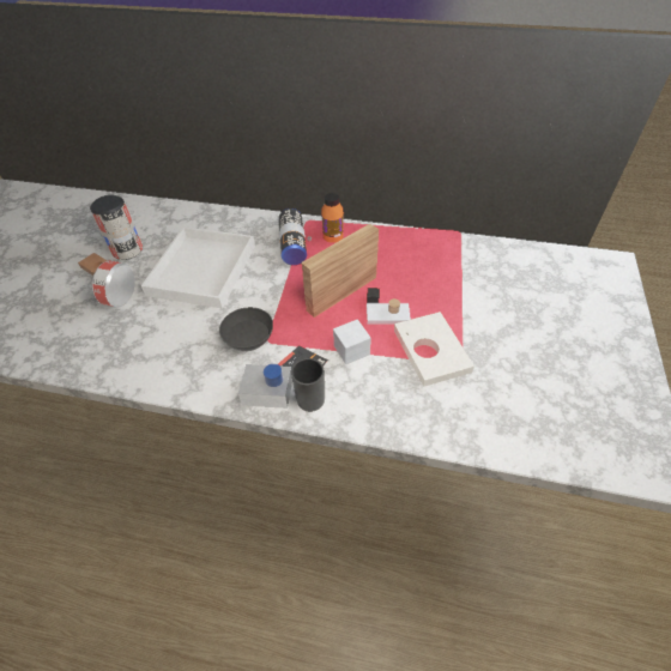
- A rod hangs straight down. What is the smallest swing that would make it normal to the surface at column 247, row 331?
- about 0°
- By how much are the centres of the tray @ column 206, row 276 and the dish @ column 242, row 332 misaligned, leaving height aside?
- about 9 in
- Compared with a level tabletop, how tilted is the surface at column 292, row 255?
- about 90°
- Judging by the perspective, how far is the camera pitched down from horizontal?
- about 50°
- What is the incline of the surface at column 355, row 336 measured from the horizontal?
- about 1°
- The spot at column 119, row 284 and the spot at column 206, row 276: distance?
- about 7 in
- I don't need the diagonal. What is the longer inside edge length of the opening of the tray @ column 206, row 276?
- about 7 in
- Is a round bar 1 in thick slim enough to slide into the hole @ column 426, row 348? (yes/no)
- yes
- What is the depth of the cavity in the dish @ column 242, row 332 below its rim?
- about 1 in
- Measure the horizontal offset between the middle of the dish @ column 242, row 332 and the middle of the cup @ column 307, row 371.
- about 7 in
